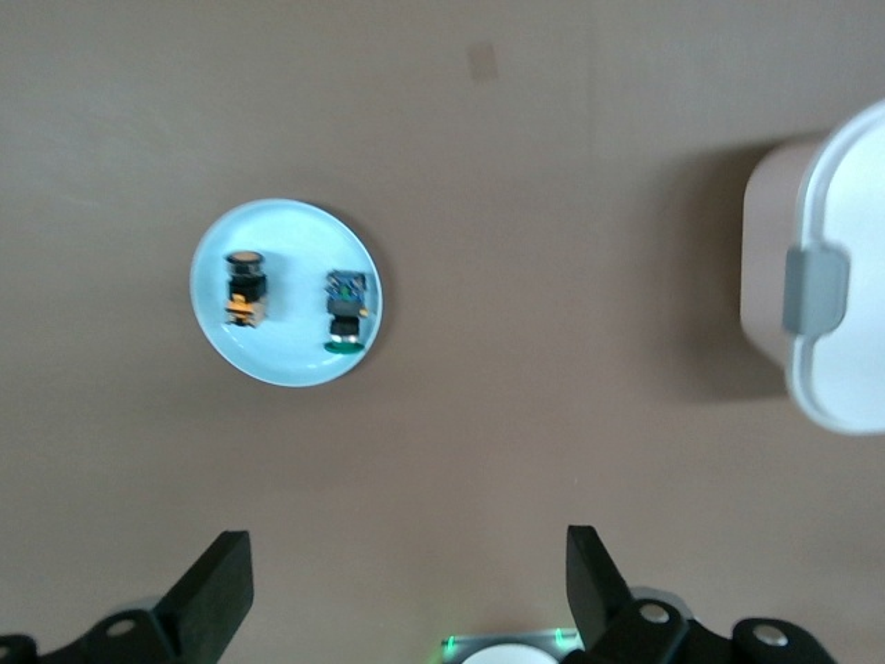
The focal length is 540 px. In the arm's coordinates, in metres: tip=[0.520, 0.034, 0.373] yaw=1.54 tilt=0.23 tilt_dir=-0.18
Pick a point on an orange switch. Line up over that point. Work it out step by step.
Orange switch: at (245, 288)
Spot straight below the gripper: (448, 280)
Error right in the image ≈ -0.188 m
Error up in the image ≈ 0.003 m
Image right, in the arm's axes = (cos(yaw), sin(yaw)) = (cos(1.54), sin(1.54)) = (0.031, 1.000)
Image up, in the arm's axes = (-sin(yaw), cos(yaw)) = (-1.000, 0.031)
Move = error right × image right + error up × image up = -0.188 × (0.031, 1.000) + 0.003 × (-1.000, 0.031) = (-0.009, -0.188) m
Target = tip + move = (0.520, 0.034) + (-0.009, -0.188) = (0.511, -0.154) m
Length of the move = √((-0.009)² + (-0.188)²) = 0.188 m
Already lined up (within 0.02 m)? 0.188 ≥ 0.02, so no
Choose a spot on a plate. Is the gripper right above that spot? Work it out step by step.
Plate: at (291, 363)
Spot straight below the gripper: (448, 280)
Error right in the image ≈ -0.164 m
Error up in the image ≈ -0.084 m
Image right, in the arm's axes = (cos(yaw), sin(yaw)) = (cos(1.54), sin(1.54)) = (0.031, 1.000)
Image up, in the arm's axes = (-sin(yaw), cos(yaw)) = (-1.000, 0.031)
Move = error right × image right + error up × image up = -0.164 × (0.031, 1.000) + (-0.084) × (-1.000, 0.031) = (0.079, -0.167) m
Target = tip + move = (0.520, 0.034) + (0.079, -0.167) = (0.599, -0.133) m
Length of the move = √(0.079² + (-0.167)²) = 0.185 m
Lined up (within 0.02 m)? 0.185 ≥ 0.02, so no
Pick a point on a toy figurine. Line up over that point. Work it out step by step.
Toy figurine: at (346, 309)
Spot straight below the gripper: (448, 280)
Error right in the image ≈ -0.096 m
Error up in the image ≈ -0.020 m
Image right, in the arm's axes = (cos(yaw), sin(yaw)) = (cos(1.54), sin(1.54)) = (0.031, 1.000)
Image up, in the arm's axes = (-sin(yaw), cos(yaw)) = (-1.000, 0.031)
Move = error right × image right + error up × image up = -0.096 × (0.031, 1.000) + (-0.020) × (-1.000, 0.031) = (0.017, -0.097) m
Target = tip + move = (0.520, 0.034) + (0.017, -0.097) = (0.537, -0.063) m
Length of the move = √(0.017² + (-0.097)²) = 0.098 m
Already lined up (within 0.02 m)? 0.098 ≥ 0.02, so no
